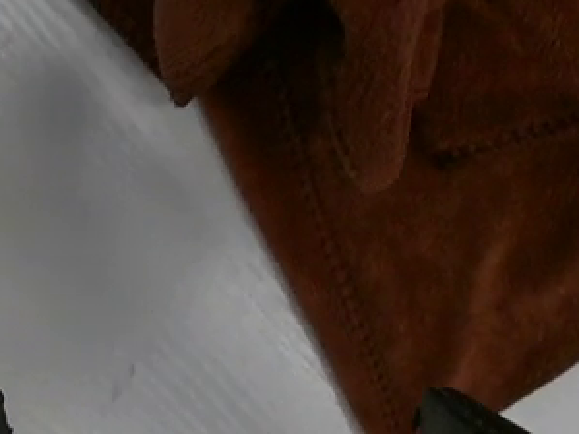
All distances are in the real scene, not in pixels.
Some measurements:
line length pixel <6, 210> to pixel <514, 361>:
16.8 centimeters.
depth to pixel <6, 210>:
20.4 centimeters.
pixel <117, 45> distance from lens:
20.8 centimeters.
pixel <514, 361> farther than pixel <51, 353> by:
4.2 centimeters.
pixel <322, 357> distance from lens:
23.9 centimeters.
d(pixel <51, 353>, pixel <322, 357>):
8.4 centimeters.
